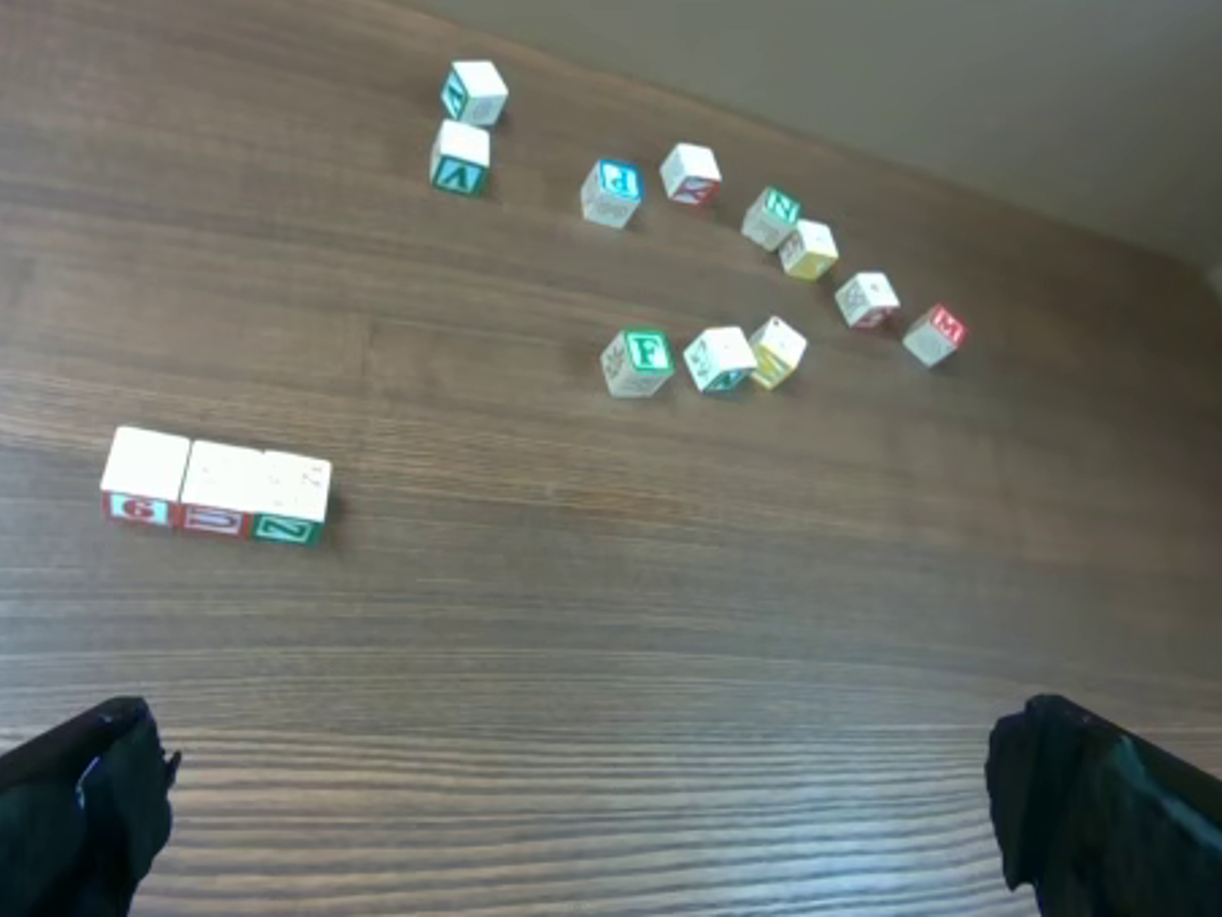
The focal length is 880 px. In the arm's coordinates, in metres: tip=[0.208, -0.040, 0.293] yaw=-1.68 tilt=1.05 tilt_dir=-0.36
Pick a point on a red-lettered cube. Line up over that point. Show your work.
Red-lettered cube: at (225, 469)
Spot straight below the gripper: (262, 892)
Gap right in the picture ≈ -0.050 m
Gap up in the picture ≈ 0.161 m
Picture right, in the arm's axes = (cos(yaw), sin(yaw)) = (cos(-1.68), sin(-1.68)) = (-0.109, -0.994)
Picture up, in the arm's axes = (-sin(yaw), cos(yaw)) = (0.994, -0.109)
Move = gap right · picture right + gap up · picture up = -0.050 · (-0.109, -0.994) + 0.161 · (0.994, -0.109) = (0.165, 0.032) m
Goal = tip + move = (0.208, -0.040) + (0.165, 0.032) = (0.373, -0.008) m
Distance to move = √(0.165² + 0.032²) = 0.168 m
Lined up before moving (within 0.02 m)? 0.168 ≥ 0.02, so no
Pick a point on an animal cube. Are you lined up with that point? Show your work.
Animal cube: at (147, 455)
Spot straight below the gripper: (262, 892)
Gap right in the picture ≈ -0.082 m
Gap up in the picture ≈ 0.160 m
Picture right, in the arm's axes = (cos(yaw), sin(yaw)) = (cos(-1.68), sin(-1.68)) = (-0.109, -0.994)
Picture up, in the arm's axes = (-sin(yaw), cos(yaw)) = (0.994, -0.109)
Move = gap right · picture right + gap up · picture up = -0.082 · (-0.109, -0.994) + 0.160 · (0.994, -0.109) = (0.168, 0.064) m
Goal = tip + move = (0.208, -0.040) + (0.168, 0.064) = (0.376, 0.024) m
Distance to move = √(0.168² + 0.064²) = 0.180 m
Lined up (within 0.02 m)? 0.180 ≥ 0.02, so no
